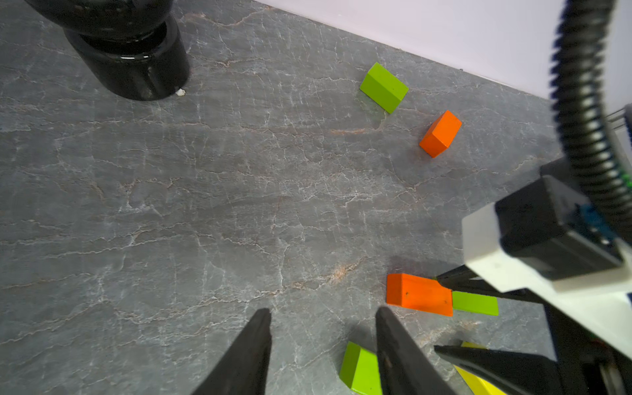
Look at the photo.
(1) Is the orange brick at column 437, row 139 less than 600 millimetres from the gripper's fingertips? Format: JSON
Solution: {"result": true}
